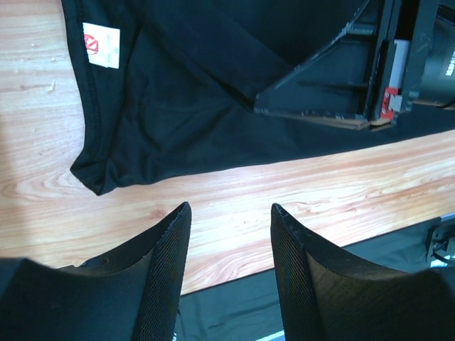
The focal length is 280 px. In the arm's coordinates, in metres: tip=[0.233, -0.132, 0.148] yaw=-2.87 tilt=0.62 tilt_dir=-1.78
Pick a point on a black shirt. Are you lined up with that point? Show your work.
Black shirt: at (185, 92)
Spot straight below the gripper: (187, 151)
Gap right in the image ≈ 0.001 m
Gap up in the image ≈ 0.056 m
Image right, in the arm's axes = (cos(yaw), sin(yaw)) = (cos(-2.87), sin(-2.87)) = (-0.963, -0.268)
Image up, in the arm's axes = (-sin(yaw), cos(yaw)) = (0.268, -0.963)
Move = gap right * image right + gap up * image up = 0.001 * (-0.963, -0.268) + 0.056 * (0.268, -0.963) = (0.014, -0.054) m
New position = tip + move = (0.233, -0.132) + (0.014, -0.054) = (0.247, -0.186) m
Distance to move = sqrt(0.014^2 + (-0.054)^2) = 0.056 m
Lined up (within 0.02 m)? 0.056 >= 0.02, so no
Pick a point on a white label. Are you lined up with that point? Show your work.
White label: at (101, 35)
Spot straight below the gripper: (187, 151)
Gap right in the image ≈ -0.064 m
Gap up in the image ≈ 0.100 m
Image right, in the arm's axes = (cos(yaw), sin(yaw)) = (cos(-2.87), sin(-2.87)) = (-0.963, -0.268)
Image up, in the arm's axes = (-sin(yaw), cos(yaw)) = (0.268, -0.963)
Move = gap right * image right + gap up * image up = -0.064 * (-0.963, -0.268) + 0.100 * (0.268, -0.963) = (0.088, -0.079) m
New position = tip + move = (0.233, -0.132) + (0.088, -0.079) = (0.321, -0.211) m
Distance to move = sqrt(0.088^2 + (-0.079)^2) = 0.118 m
Lined up (within 0.02 m)? 0.118 >= 0.02, so no
